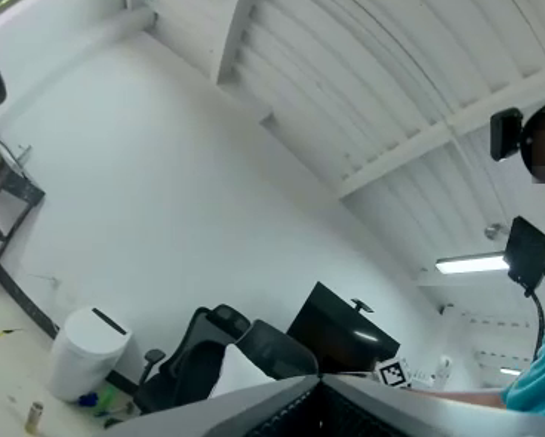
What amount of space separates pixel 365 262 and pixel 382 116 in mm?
1550

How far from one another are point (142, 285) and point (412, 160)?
7.906ft

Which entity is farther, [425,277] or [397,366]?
[425,277]

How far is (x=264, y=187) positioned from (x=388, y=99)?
1313 millimetres

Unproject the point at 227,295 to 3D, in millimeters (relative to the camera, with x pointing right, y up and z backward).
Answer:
(-393, -625, -1817)

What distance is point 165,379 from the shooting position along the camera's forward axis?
1.149m

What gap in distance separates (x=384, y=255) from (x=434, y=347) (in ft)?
5.280

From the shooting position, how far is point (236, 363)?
515 mm

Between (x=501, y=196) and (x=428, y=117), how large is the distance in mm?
866

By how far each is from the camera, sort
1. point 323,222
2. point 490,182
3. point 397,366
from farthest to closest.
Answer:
point 323,222
point 490,182
point 397,366

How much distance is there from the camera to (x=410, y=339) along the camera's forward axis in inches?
89.80

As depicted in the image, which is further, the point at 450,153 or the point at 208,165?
the point at 208,165

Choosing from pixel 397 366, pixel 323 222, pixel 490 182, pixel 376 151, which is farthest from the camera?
pixel 323 222

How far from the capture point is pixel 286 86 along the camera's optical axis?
6.779 feet

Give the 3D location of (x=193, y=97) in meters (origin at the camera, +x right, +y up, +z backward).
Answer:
(-0.822, 1.233, -2.254)

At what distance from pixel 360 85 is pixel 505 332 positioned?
370.1 centimetres

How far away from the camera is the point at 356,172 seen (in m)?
2.189

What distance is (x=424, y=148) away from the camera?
139.0 cm

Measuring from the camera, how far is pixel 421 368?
84.27 inches

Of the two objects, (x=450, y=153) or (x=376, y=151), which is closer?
(x=450, y=153)

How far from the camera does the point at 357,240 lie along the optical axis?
7.944 ft

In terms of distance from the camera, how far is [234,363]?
1.691 ft

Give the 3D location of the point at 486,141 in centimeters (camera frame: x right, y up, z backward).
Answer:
(142.3, 64.2, -113.4)
